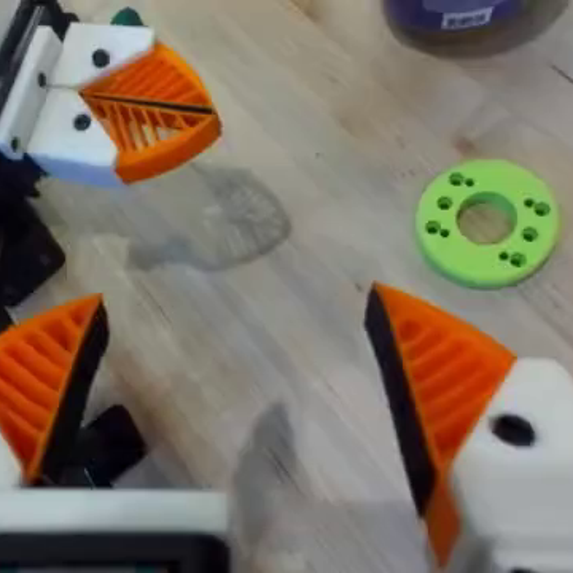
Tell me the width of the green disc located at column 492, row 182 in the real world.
roughly 9.1 centimetres
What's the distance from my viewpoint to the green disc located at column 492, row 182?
roughly 39.8 centimetres
